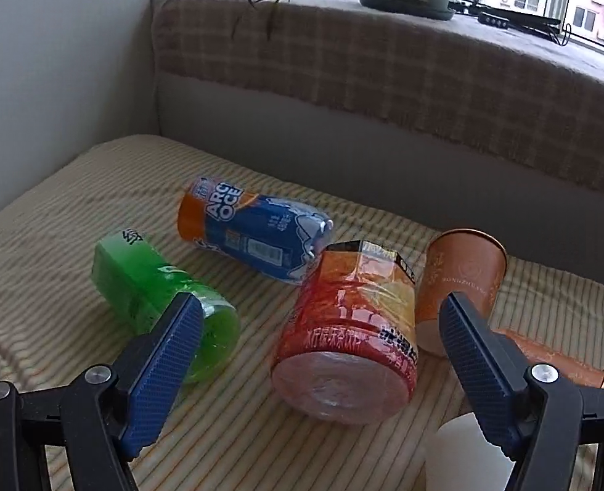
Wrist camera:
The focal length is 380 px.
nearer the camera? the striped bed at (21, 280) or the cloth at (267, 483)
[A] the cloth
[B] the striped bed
A
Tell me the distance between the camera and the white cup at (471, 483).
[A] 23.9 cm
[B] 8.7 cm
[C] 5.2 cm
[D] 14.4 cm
D
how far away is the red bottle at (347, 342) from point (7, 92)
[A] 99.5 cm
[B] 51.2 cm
B
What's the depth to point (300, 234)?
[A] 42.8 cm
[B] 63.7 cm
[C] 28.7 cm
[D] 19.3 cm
C
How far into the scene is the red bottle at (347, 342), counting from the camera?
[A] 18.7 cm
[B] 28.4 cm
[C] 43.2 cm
A
